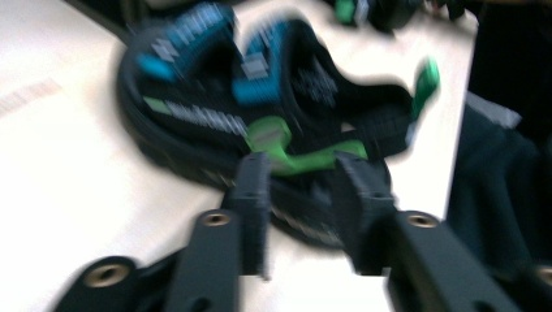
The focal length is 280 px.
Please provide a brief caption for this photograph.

Gripper near a strapped sandal

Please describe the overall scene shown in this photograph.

A black sandal-like shoe with blue straps and green details lies on a pale surface. The dark jaws of a gripper extend into view from the bottom edge. Dark fabric, apparently clothing, is visible along the right side.

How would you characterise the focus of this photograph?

The photograph is noticeably blurred, with little fine detail visible.

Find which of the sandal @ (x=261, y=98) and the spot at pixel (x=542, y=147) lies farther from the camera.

the spot at pixel (x=542, y=147)

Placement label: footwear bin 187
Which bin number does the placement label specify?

Bin 187

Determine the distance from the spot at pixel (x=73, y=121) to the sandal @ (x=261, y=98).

around 12.3 cm

